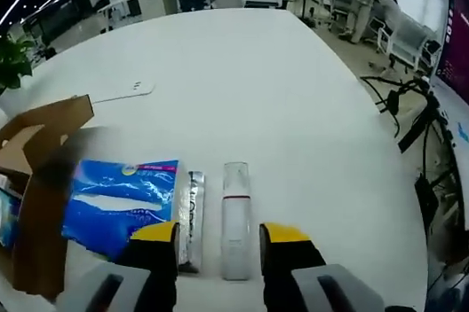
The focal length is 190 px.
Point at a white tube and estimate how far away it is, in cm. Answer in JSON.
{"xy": [234, 221], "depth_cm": 16.9}
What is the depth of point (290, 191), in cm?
20.7
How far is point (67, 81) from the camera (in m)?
0.47
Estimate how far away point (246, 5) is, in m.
1.88
